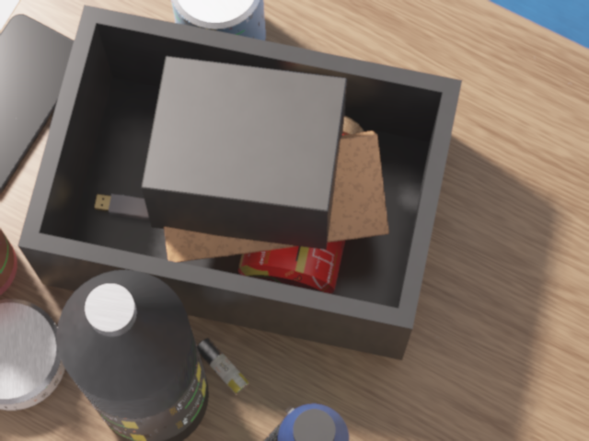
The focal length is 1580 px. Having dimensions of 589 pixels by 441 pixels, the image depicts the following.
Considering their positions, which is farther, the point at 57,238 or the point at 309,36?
the point at 309,36

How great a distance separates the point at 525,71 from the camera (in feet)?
4.406

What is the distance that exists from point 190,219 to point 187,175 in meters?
0.054

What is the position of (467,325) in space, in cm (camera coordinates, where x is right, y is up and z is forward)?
(14.1, -8.6, 128.1)

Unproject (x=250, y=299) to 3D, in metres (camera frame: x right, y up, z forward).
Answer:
(-0.033, -0.060, 1.182)

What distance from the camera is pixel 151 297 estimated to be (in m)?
1.018

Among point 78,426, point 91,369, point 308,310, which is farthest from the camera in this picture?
point 78,426

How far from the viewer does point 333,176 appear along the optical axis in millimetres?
1157

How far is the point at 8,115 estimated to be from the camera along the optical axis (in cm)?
132.4

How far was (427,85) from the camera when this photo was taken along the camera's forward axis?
1211 millimetres

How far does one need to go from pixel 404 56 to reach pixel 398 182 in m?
0.114

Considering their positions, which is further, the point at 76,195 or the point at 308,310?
the point at 76,195

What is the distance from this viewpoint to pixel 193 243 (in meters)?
1.210

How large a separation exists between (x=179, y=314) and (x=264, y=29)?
36.6 cm

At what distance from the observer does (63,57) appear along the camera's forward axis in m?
1.338

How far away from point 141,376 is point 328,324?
22.7cm

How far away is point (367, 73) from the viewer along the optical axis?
1.214 m

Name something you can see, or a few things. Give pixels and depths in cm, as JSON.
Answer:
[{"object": "battery", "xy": [222, 366], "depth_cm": 125.8}, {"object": "box", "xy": [245, 152], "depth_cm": 114.7}]
